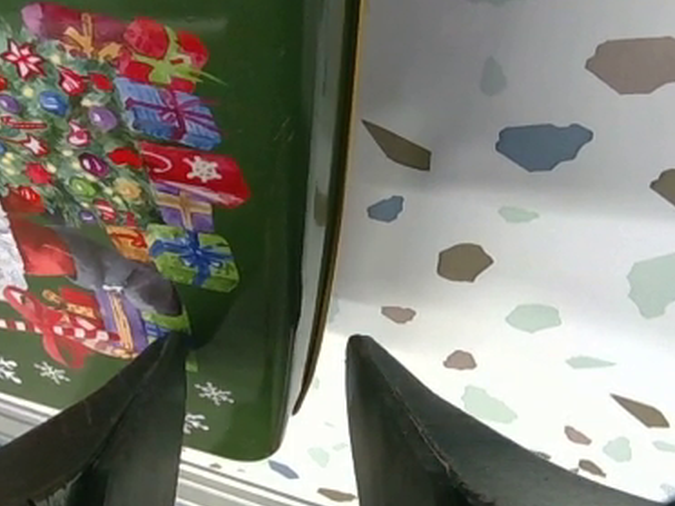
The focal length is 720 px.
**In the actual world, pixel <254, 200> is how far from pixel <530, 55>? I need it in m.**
Best guess: 0.065 meters.

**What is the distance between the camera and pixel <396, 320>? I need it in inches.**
Approximately 8.3 inches.

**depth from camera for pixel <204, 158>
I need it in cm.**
I'd estimate 10.6 centimeters.

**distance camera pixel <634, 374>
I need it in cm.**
19.5 centimeters.

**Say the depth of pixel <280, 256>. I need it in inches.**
It's roughly 4.7 inches from the lens.

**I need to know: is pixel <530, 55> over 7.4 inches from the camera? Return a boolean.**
false

